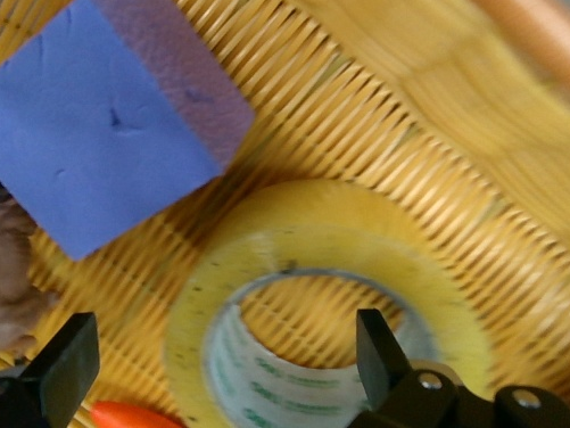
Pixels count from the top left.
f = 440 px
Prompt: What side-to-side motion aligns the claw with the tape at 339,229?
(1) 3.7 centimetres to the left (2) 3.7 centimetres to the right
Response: 2

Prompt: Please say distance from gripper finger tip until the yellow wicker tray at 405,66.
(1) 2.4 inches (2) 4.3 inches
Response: 2

